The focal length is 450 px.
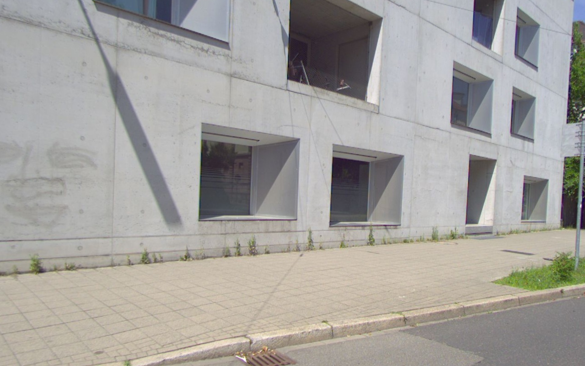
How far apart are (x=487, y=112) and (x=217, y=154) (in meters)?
11.1

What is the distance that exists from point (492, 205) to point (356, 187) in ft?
27.6

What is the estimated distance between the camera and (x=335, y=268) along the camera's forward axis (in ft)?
29.2

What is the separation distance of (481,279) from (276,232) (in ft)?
15.3

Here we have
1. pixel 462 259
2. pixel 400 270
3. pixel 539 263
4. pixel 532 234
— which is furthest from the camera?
pixel 532 234

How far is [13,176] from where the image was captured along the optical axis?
283 inches

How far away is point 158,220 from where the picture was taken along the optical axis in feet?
28.8

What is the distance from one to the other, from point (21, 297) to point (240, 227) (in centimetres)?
478

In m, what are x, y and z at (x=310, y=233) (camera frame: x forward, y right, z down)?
(11.47, 0.47, 1.24)

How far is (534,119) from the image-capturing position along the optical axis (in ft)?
69.7

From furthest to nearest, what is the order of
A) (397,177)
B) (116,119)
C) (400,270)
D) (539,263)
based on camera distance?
(397,177)
(539,263)
(400,270)
(116,119)

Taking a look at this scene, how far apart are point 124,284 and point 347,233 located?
6.90 m

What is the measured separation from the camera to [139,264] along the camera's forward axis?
838 cm

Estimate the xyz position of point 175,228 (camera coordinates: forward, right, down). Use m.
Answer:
(9.02, -2.31, 0.87)

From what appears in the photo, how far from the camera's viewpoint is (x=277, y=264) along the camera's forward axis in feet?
29.5

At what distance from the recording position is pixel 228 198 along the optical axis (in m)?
10.5

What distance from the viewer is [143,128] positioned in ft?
28.1

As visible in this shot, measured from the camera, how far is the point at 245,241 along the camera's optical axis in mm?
10144

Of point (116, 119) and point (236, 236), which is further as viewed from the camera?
point (236, 236)

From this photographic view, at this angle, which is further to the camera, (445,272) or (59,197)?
(445,272)

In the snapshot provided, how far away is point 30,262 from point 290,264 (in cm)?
451

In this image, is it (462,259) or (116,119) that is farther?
(462,259)

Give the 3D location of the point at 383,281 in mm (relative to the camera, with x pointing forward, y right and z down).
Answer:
(7815, 1589, 1653)
